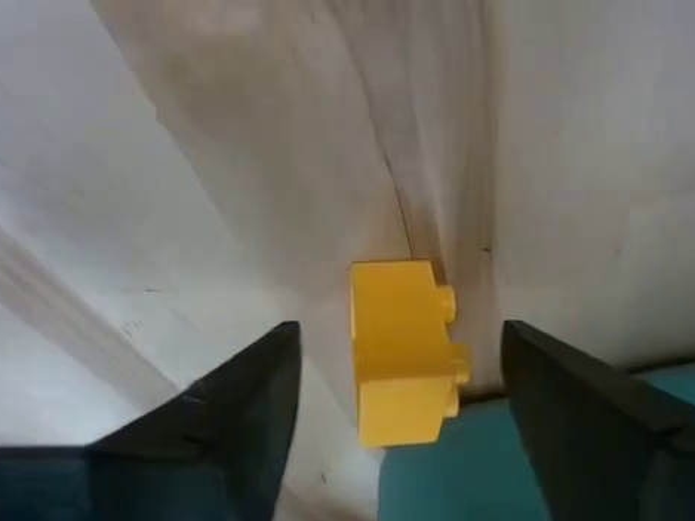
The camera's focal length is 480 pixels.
the small yellow block aperture needed (centimetres) = 2.3
the small yellow block real-world length (centimetres) = 4.3
